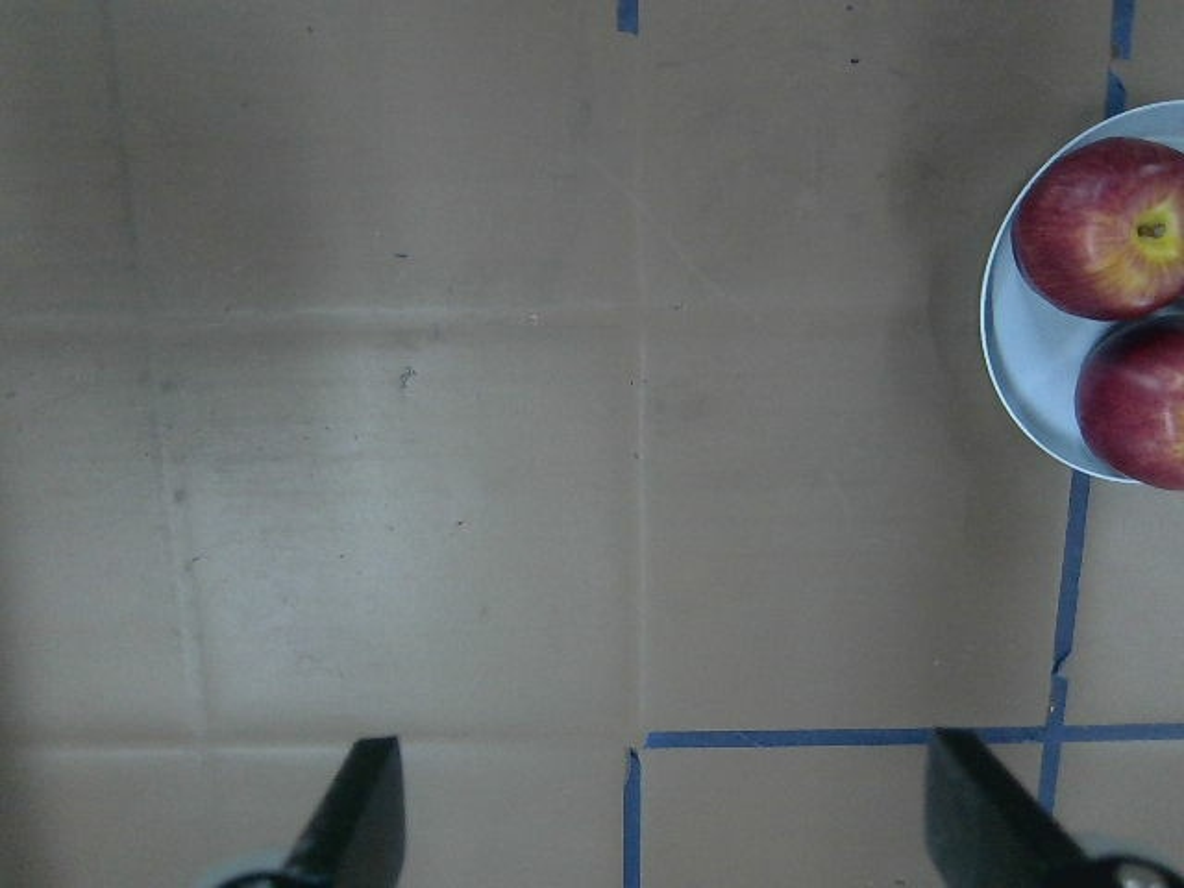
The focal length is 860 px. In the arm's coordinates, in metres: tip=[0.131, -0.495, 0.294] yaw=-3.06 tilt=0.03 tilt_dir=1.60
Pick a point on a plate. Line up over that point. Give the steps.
Plate: at (1027, 352)
Going straight down, the gripper lands at: (623, 479)
Offset right in the picture ≈ 0.205 m
Offset up in the picture ≈ 0.063 m
Picture right, in the arm's axes = (cos(yaw), sin(yaw)) = (cos(-3.06), sin(-3.06)) = (-0.997, -0.082)
Picture up, in the arm's axes = (-sin(yaw), cos(yaw)) = (0.082, -0.997)
Move = offset right · picture right + offset up · picture up = 0.205 · (-0.997, -0.082) + 0.063 · (0.082, -0.997) = (-0.199, -0.080) m
New position = tip + move = (0.131, -0.495) + (-0.199, -0.080) = (-0.068, -0.575) m
Distance to move = √((-0.199)² + (-0.080)²) = 0.214 m
Lined up to begin with (within 0.02 m)? 0.214 ≥ 0.02, so no
